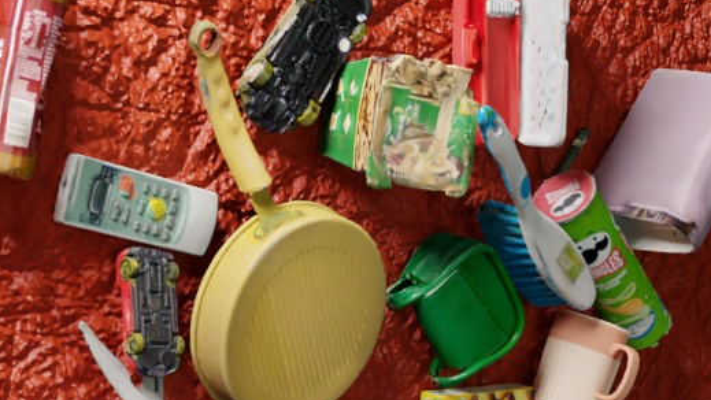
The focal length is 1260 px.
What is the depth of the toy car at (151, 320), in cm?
100.9
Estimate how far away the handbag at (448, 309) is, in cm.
123.5
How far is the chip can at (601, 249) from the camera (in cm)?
135.7
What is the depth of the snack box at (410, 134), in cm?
111.8
